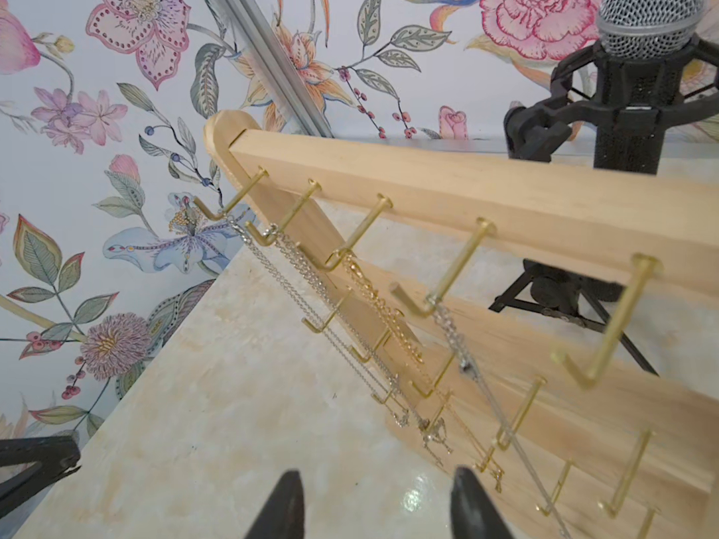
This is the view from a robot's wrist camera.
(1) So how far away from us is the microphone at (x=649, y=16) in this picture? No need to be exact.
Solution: About 22 centimeters
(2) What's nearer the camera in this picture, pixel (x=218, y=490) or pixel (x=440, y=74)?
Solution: Pixel (x=218, y=490)
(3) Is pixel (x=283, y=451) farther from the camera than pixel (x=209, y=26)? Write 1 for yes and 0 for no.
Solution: 0
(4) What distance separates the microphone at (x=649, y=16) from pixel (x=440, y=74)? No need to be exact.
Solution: About 35 centimeters
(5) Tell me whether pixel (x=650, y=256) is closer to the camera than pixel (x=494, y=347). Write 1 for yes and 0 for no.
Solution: 1
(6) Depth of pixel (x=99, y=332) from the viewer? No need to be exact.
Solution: About 63 centimeters
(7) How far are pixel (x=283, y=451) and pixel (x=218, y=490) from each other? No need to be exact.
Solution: About 7 centimeters
